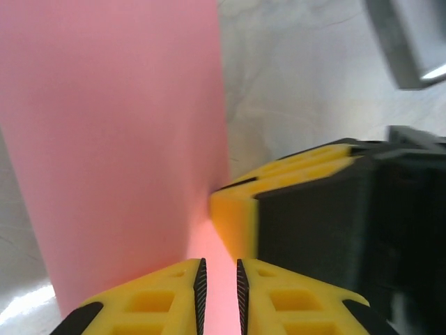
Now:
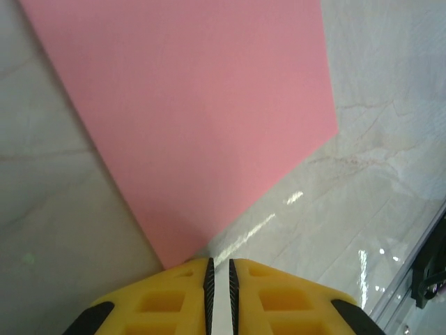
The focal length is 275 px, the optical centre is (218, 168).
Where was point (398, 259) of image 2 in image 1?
out of view
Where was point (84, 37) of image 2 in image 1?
out of view
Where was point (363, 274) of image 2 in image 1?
out of view
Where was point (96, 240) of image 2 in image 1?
out of view
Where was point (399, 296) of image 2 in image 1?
out of view
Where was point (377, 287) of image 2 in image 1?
out of view
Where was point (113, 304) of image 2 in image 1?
on the gripper
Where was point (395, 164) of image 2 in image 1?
out of view
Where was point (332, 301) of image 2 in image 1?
on the gripper
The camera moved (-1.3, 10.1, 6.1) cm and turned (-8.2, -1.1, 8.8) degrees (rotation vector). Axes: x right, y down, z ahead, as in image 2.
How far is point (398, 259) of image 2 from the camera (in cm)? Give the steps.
In image 1: out of view, so can't triangulate
Estimated depth ≈ 23.3 cm
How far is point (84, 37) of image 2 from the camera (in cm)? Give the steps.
In image 1: out of view, so can't triangulate
Estimated depth ≈ 5.8 cm
